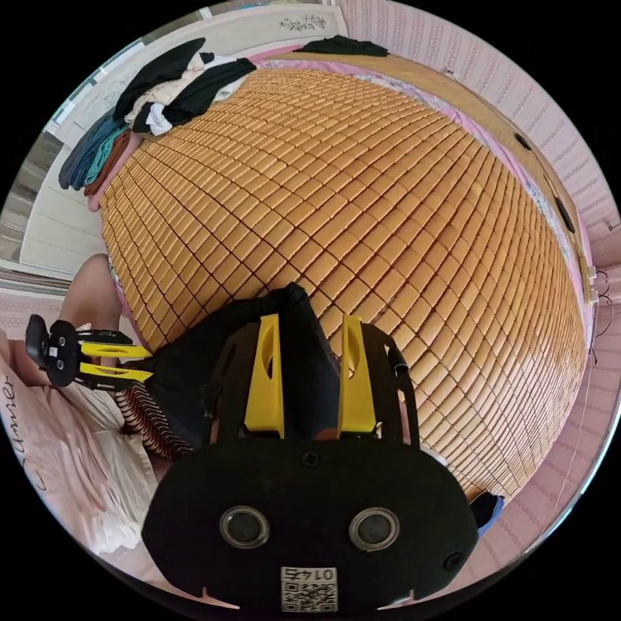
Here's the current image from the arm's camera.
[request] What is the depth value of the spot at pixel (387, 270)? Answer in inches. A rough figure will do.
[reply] 7
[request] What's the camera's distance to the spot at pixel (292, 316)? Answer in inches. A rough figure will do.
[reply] 7
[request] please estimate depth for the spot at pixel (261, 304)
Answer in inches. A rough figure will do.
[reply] 7
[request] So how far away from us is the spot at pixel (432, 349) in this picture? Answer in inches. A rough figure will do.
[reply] 7
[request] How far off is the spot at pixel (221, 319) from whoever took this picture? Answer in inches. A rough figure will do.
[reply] 7
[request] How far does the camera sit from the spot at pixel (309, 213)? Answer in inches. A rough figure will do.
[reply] 8
